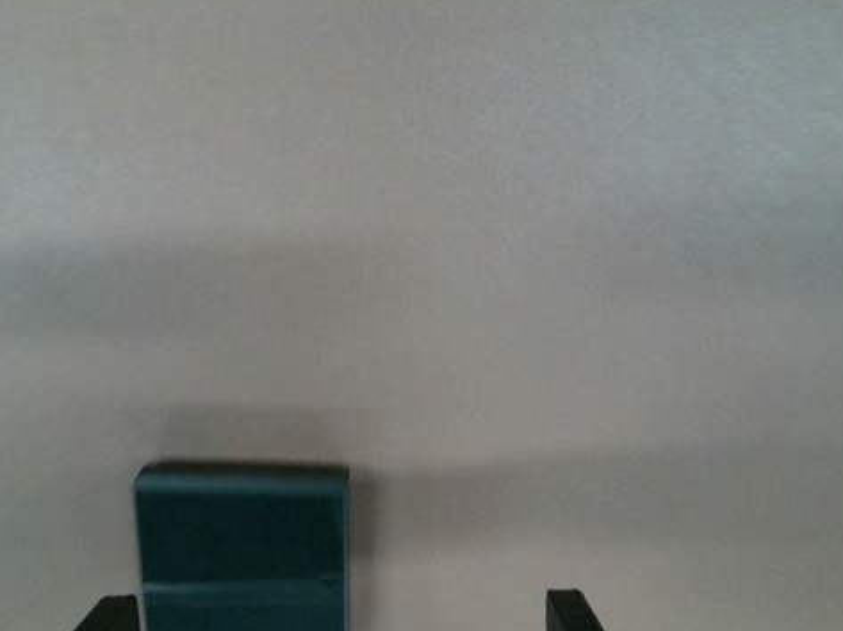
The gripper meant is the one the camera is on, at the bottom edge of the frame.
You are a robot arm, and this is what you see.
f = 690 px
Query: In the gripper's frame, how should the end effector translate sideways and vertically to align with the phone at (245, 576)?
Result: The gripper should go 36 millimeters to the left and 21 millimeters down.
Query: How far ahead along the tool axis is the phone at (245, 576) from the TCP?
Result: 61 millimeters forward.
